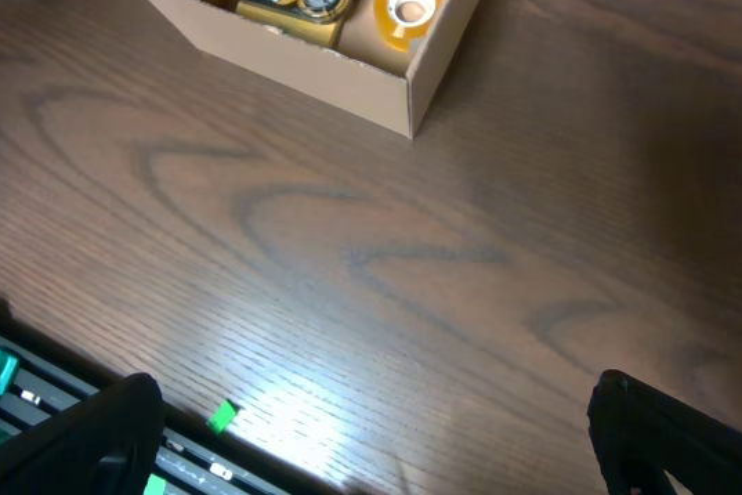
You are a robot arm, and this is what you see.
If I wanted my jaws lined up with the box seen at <387, 94>, how far would I slide sideways? Report lengths in cm.

right by 1.0

What forward advance puts the fingertips level with the box seen at <387, 94>? Report lengths in cm.

20.7

Which vertical adjustment, up or down in the camera picture, aims the jaws straight at the box seen at <387, 94>?

up

